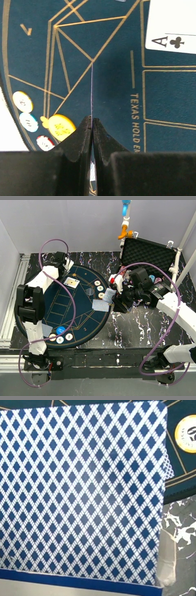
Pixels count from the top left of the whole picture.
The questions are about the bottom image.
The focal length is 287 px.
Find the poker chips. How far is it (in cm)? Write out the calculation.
Position in the image: (194, 433)
Opposite edges: (194, 414), (194, 453)
Apparent size = 453 - 414 = 39 px
Physical size ≈ 4.1 cm
Depth = focal length * physical size / apparent size = 287 * 4.1 / 39 = 30.2 cm
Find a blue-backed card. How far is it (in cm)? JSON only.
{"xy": [63, 484], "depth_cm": 8.3}
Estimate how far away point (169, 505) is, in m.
0.319
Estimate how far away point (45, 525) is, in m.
0.086
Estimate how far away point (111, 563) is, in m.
0.083
